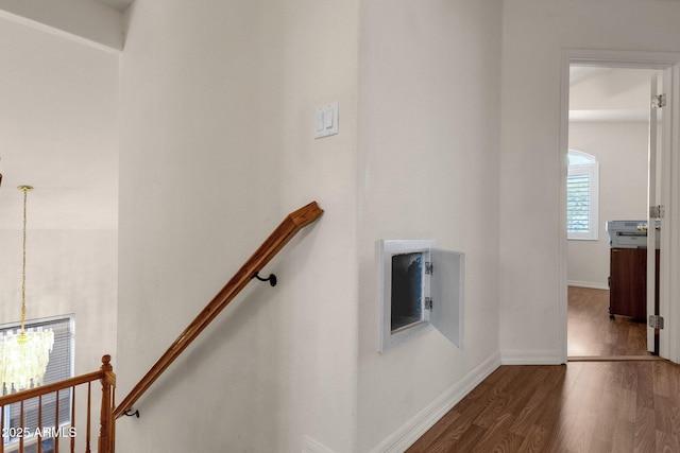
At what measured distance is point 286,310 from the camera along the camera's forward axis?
1579 mm

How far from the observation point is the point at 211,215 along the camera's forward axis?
6.59 feet

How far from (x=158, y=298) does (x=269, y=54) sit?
1.64m

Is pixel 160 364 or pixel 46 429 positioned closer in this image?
pixel 160 364

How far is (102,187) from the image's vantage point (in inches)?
171

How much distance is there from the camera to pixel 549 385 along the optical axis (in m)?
2.16

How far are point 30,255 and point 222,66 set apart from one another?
13.4ft

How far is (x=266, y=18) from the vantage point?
171 centimetres

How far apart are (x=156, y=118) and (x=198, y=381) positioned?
1625 millimetres

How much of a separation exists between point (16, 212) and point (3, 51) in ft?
7.01

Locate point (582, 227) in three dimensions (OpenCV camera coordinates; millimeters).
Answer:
(3747, 16, 6016)

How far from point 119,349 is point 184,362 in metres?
1.01

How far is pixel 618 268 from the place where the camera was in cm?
384

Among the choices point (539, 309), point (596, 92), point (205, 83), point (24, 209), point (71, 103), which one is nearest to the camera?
point (205, 83)

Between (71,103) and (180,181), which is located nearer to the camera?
(180,181)

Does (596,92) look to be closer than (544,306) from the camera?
No

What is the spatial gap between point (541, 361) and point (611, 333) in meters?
1.33

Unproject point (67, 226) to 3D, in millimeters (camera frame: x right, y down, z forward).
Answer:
(-3329, 0, 4762)

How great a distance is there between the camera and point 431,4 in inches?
68.2

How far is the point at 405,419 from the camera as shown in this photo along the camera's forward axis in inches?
62.6

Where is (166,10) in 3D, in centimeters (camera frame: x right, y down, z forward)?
(-108, -134, 242)

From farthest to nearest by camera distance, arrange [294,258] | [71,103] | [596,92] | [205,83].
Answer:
[596,92] > [71,103] > [205,83] > [294,258]

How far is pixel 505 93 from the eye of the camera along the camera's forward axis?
8.39 feet
